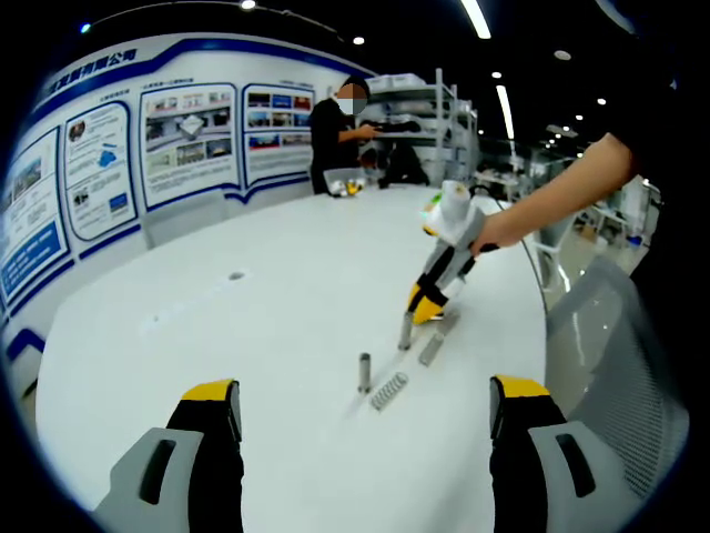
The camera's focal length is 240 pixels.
> Give the pixel coordinates of a spring.
(388, 391)
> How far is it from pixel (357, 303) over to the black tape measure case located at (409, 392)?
No black tape measure case visible
> Give the pixel coordinates of a person.
(337, 133)
